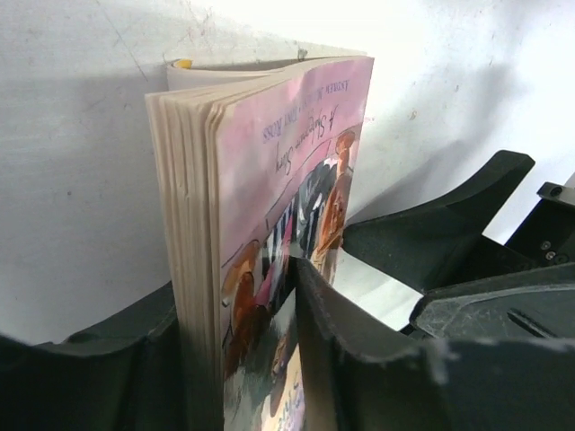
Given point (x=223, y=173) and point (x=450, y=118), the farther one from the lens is point (x=450, y=118).
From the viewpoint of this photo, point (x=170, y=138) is 6.8 centimetres away.
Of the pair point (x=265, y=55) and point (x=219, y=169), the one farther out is point (x=265, y=55).
